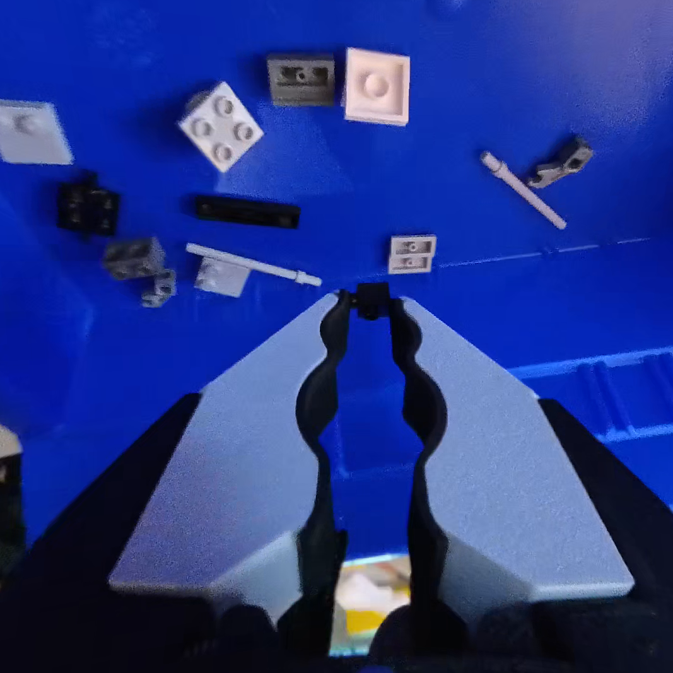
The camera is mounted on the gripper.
<question>Give me the depth of the spot at pixel (424, 323).
Options: 20.6 centimetres | 36.3 centimetres | 11.7 centimetres</question>
<answer>11.7 centimetres</answer>
<question>distance camera the spot at pixel (623, 120)
Options: 25.4 centimetres | 14.9 centimetres</question>
<answer>14.9 centimetres</answer>
<question>Find the real distance, not the image one, between the blue bin at (624, 385) and the white square plate at (376, 85).
Options: 12.3 centimetres | 8.1 centimetres</question>
<answer>12.3 centimetres</answer>
<question>For this image, determine the depth of the blue bin at (624, 385).
Options: 10.4 centimetres | 16.3 centimetres</question>
<answer>16.3 centimetres</answer>
<question>Do you think the white square plate at (376, 85) or the spot at pixel (509, 200) is closer to the camera?
Options: the spot at pixel (509, 200) | the white square plate at (376, 85)</question>
<answer>the white square plate at (376, 85)</answer>
<question>Estimate the distance from the camera to the black bar at (246, 211).
Options: 7.7 centimetres | 16.3 centimetres</question>
<answer>16.3 centimetres</answer>
<question>Now find how far the black bar at (246, 211) is from the spot at pixel (263, 238).</question>
<answer>1.6 centimetres</answer>
